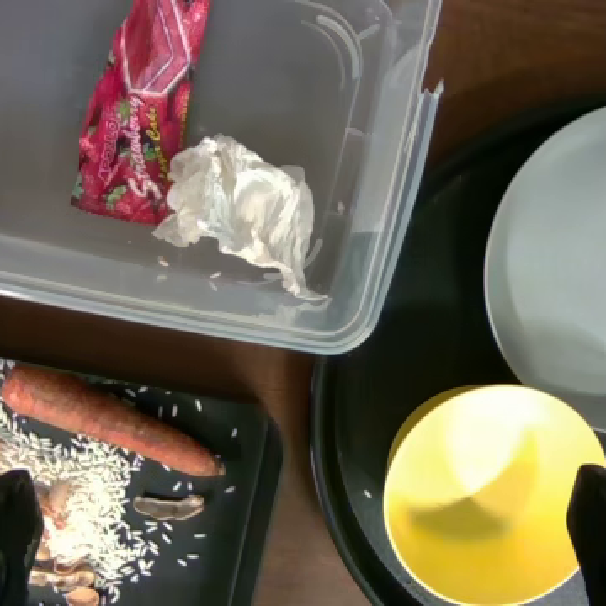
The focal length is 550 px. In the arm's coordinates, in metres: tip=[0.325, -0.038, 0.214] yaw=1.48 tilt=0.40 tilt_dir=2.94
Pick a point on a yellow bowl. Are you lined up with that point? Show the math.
Yellow bowl: pixel (489, 453)
Spot straight below the gripper: (289, 339)
Offset right in the picture ≈ 0.119 m
Offset up in the picture ≈ -0.069 m
Picture right, in the arm's axes = (cos(yaw), sin(yaw)) = (cos(1.48), sin(1.48)) = (0.091, 0.996)
Picture up, in the arm's axes = (-sin(yaw), cos(yaw)) = (-0.996, 0.091)
Move = offset right * picture right + offset up * picture up = 0.119 * (0.091, 0.996) + (-0.069) * (-0.996, 0.091) = (0.080, 0.112) m
Target = tip + move = (0.325, -0.038) + (0.080, 0.112) = (0.405, 0.074) m
Distance to move = sqrt(0.080^2 + 0.112^2) = 0.138 m
Lined up (within 0.02 m)? 0.138 >= 0.02, so no
